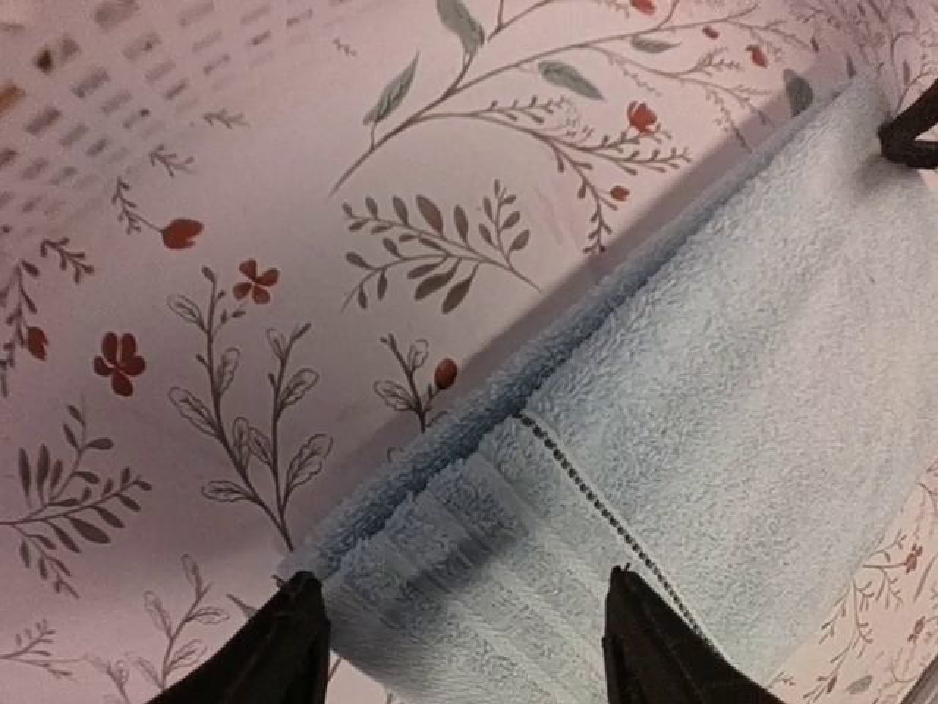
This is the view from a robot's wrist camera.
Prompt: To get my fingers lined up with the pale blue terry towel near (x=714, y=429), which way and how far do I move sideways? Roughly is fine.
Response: Something like 7 centimeters right.

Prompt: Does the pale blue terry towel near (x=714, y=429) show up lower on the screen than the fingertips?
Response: No.

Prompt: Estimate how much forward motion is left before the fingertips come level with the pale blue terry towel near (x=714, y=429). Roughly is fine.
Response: That'd be 5 centimeters.

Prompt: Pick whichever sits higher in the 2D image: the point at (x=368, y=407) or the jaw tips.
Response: The point at (x=368, y=407) is higher in the 2D image.

